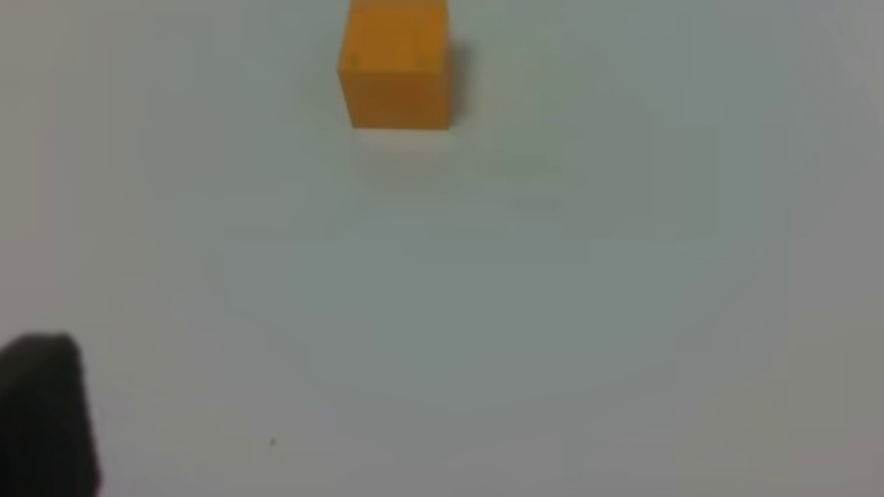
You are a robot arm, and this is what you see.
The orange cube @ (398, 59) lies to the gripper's left.
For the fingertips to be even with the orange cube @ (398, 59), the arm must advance 11.3 inches.
